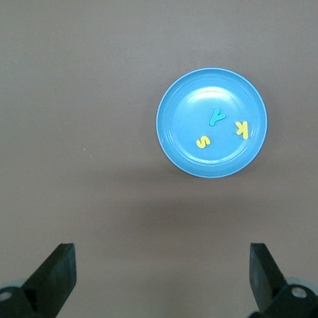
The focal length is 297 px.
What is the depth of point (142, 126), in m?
0.56
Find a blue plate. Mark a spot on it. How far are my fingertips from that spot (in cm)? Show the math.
Where the fingertips would meet: pixel (163, 250), depth ~ 16.4 cm
Blue plate: pixel (191, 101), depth ~ 54.1 cm
Forward = object depth - fingertip depth = 54.1 - 16.4 = 37.7 cm
Right of the fingertips ~ 2.6 cm
Down from the fingertips ~ -12.9 cm
Total distance = sqrt(forward**2 + right**2 + down**2) = sqrt(37.7**2 + 2.6**2 + (-12.9)**2) = 39.9 cm
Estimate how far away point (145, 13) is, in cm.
53.2
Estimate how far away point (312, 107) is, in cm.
54.3
